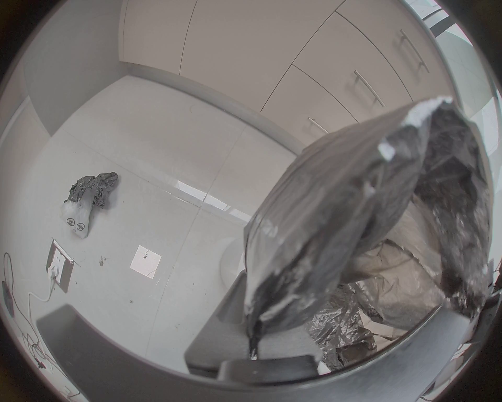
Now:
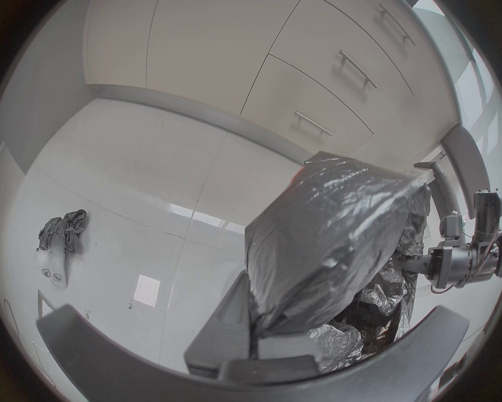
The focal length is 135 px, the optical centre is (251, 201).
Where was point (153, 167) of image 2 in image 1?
[180, 146]
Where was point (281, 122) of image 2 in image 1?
[295, 124]
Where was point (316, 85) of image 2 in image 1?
[329, 97]
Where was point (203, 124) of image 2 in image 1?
[226, 115]
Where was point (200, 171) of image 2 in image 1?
[219, 156]
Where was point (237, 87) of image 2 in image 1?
[261, 88]
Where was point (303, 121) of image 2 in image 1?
[314, 126]
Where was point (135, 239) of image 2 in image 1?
[159, 203]
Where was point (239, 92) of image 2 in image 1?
[262, 93]
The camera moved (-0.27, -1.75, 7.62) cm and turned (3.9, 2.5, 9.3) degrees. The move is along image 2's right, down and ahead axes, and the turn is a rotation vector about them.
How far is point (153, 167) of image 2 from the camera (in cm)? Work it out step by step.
Match in image 1: (180, 146)
Lens distortion: too large to triangulate
Depth by eye ~ 33.4 cm
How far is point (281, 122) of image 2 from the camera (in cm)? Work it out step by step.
Match in image 1: (295, 124)
Lens distortion: too large to triangulate
Depth by eye ~ 42.1 cm
